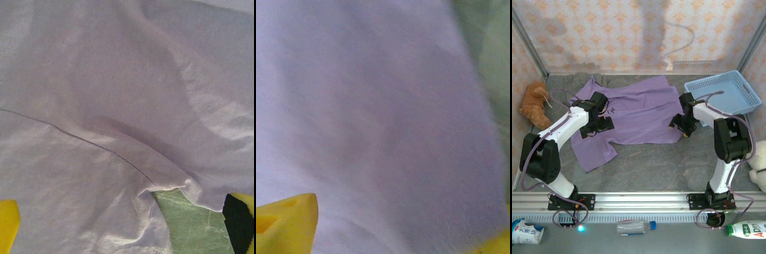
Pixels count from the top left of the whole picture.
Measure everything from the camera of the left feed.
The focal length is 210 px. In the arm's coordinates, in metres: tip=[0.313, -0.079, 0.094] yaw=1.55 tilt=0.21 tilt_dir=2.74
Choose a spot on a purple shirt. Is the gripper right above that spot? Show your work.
Purple shirt: pixel (110, 105)
Where the gripper would land: (113, 145)
Offset right in the image ≈ -0.002 m
Offset up in the image ≈ 0.032 m
Image right, in the arm's axes = (cos(yaw), sin(yaw)) = (cos(1.55), sin(1.55)) = (0.021, 1.000)
Image up, in the arm's axes = (-sin(yaw), cos(yaw)) = (-1.000, 0.021)
Move = offset right × image right + offset up × image up = -0.002 × (0.021, 1.000) + 0.032 × (-1.000, 0.021) = (-0.032, -0.001) m
Goal = tip + move = (0.313, -0.079) + (-0.032, -0.001) = (0.281, -0.080) m
Distance to move = √((-0.032)² + (-0.001)²) = 0.032 m
Lined up (within 0.02 m)? 0.032 ≥ 0.02, so no
